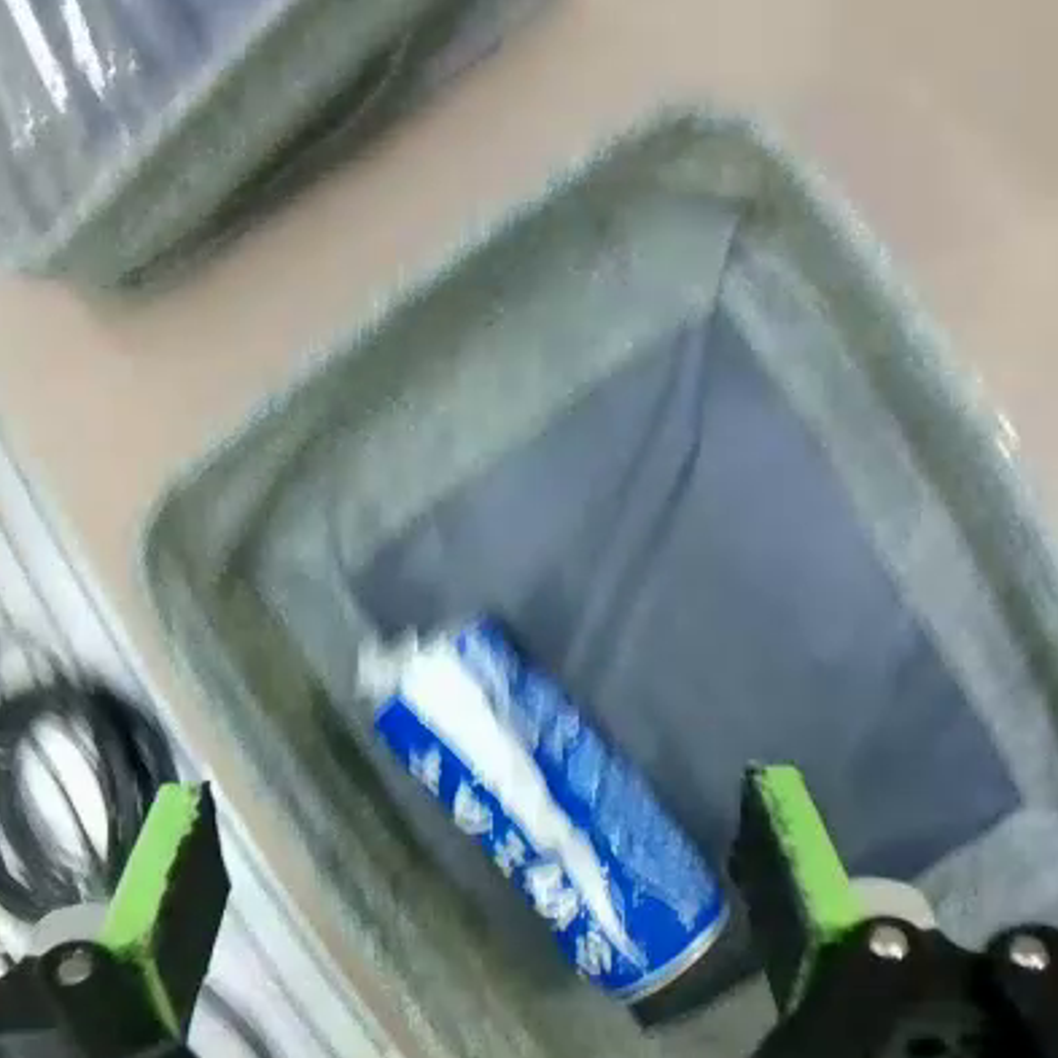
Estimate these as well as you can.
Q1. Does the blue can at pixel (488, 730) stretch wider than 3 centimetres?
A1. Yes.

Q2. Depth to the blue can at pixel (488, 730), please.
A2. About 28.5 centimetres.

